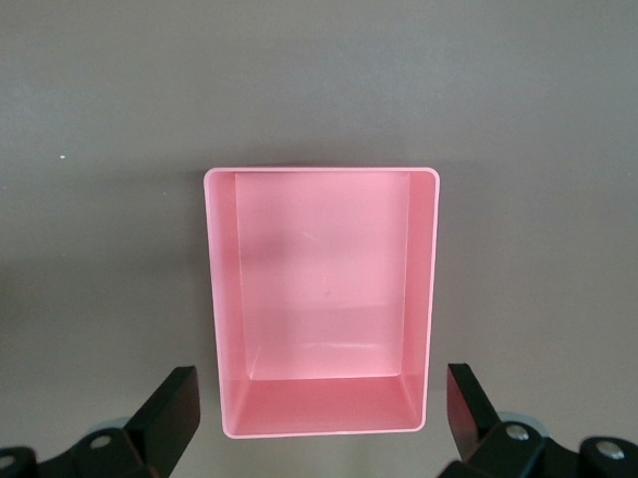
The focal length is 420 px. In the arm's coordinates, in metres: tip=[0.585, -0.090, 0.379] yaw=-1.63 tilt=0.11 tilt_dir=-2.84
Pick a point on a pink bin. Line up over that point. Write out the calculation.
Pink bin: pixel (322, 252)
Spot straight below the gripper: (327, 199)
Offset right in the picture ≈ -0.007 m
Offset up in the picture ≈ -0.071 m
Picture right, in the arm's axes = (cos(yaw), sin(yaw)) = (cos(-1.63), sin(-1.63)) = (-0.059, -0.998)
Picture up, in the arm's axes = (-sin(yaw), cos(yaw)) = (0.998, -0.059)
Move = offset right × picture right + offset up × picture up = -0.007 × (-0.059, -0.998) + (-0.071) × (0.998, -0.059) = (-0.070, 0.011) m
Target = tip + move = (0.585, -0.090) + (-0.070, 0.011) = (0.515, -0.079) m
Length of the move = √((-0.070)² + 0.011²) = 0.071 m
Already lined up (within 0.02 m)? 0.071 ≥ 0.02, so no
